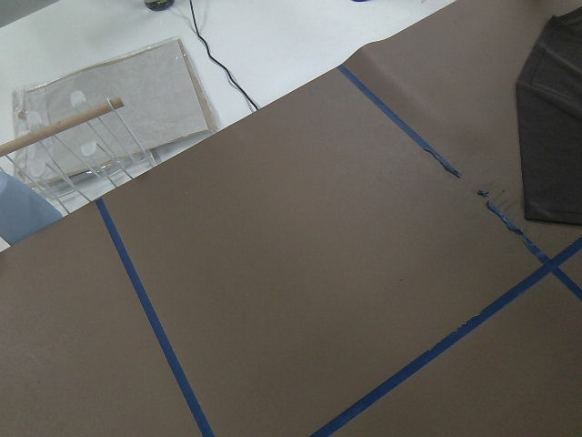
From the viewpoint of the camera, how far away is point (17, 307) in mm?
512

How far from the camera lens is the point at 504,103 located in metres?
0.579

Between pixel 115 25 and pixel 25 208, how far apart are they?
55.6cm

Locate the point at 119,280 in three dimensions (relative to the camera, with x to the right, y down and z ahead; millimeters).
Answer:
(-209, 73, 514)

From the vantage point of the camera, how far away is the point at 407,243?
49.7 centimetres

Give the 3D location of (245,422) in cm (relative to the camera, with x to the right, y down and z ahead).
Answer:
(-4.7, 20.3, 42.6)

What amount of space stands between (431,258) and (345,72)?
12.51 inches

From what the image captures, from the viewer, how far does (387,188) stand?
534 mm

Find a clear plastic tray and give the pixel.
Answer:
[158, 89]

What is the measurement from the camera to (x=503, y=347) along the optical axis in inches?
17.03

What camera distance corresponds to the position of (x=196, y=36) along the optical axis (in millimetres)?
875

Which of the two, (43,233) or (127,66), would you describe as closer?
(43,233)

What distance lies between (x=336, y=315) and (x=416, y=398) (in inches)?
4.47

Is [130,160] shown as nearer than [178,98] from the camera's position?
Yes

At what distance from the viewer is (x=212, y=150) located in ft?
1.948

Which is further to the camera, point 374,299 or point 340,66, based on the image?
point 340,66

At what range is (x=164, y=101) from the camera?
0.782 metres

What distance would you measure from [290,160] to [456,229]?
0.747ft
